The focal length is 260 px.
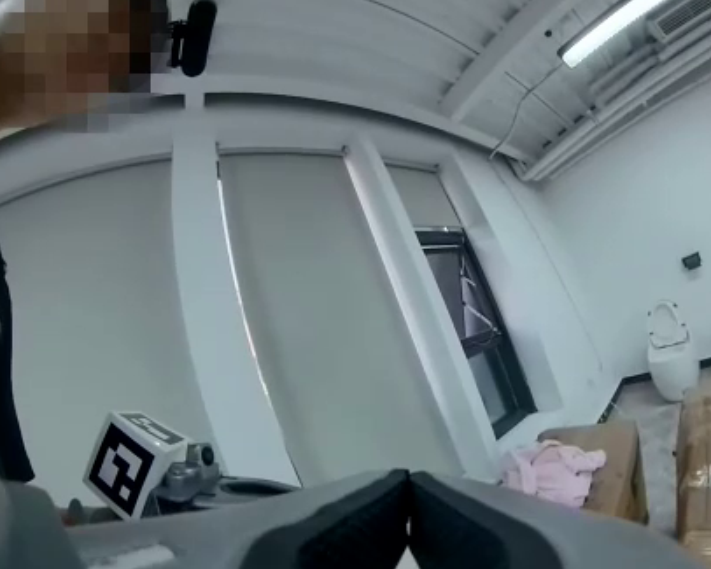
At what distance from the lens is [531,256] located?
6.251 feet

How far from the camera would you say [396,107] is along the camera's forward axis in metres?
1.726

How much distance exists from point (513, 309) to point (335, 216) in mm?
1381

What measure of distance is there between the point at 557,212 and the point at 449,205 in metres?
1.536

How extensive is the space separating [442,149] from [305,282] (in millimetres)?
1635

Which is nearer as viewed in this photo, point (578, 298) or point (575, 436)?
point (575, 436)

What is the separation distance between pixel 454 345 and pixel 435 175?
158.3 cm

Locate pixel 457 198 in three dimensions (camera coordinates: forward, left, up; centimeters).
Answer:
(205.9, -80.9, 72.5)

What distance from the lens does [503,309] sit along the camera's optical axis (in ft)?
5.836

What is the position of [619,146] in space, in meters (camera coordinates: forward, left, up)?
(1.806, -2.519, 1.574)

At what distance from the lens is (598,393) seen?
1.595 m

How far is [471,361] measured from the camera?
1.722 meters

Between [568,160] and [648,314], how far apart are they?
179.2 centimetres

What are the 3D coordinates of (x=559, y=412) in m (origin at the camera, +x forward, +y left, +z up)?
(1.351, -1.410, -0.850)

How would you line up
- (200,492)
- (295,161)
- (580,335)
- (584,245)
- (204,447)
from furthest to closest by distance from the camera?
1. (584,245)
2. (580,335)
3. (295,161)
4. (204,447)
5. (200,492)

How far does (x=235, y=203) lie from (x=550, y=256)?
8.249 ft

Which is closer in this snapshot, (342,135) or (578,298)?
(342,135)

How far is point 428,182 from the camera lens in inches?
82.57

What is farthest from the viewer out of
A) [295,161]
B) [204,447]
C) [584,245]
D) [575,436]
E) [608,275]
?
[584,245]

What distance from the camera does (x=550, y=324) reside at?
5.389ft

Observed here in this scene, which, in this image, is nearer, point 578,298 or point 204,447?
point 204,447

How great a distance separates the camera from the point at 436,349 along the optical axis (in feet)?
4.162

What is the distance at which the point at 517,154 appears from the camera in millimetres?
2391
